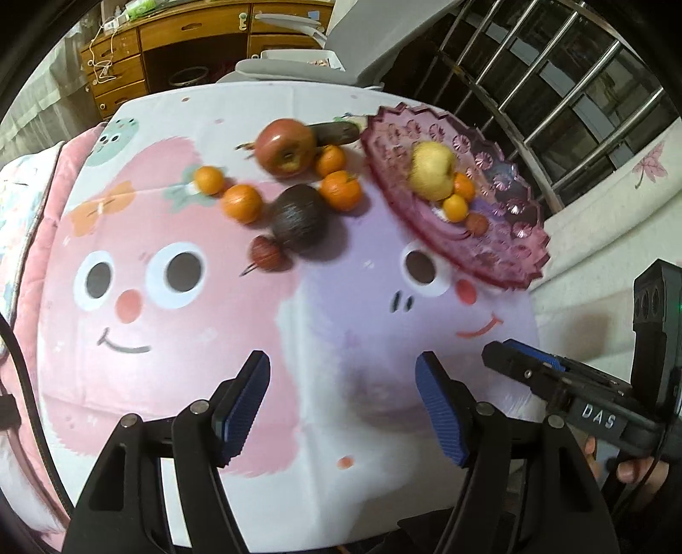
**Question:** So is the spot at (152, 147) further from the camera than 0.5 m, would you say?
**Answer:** No

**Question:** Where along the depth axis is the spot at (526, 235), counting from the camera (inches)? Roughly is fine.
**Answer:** 11

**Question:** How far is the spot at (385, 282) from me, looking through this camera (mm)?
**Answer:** 263

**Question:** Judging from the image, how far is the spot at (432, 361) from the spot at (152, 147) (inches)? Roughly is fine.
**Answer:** 16

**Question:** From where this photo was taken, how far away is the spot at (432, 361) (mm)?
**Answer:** 103

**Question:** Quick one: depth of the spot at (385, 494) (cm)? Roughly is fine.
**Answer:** 19

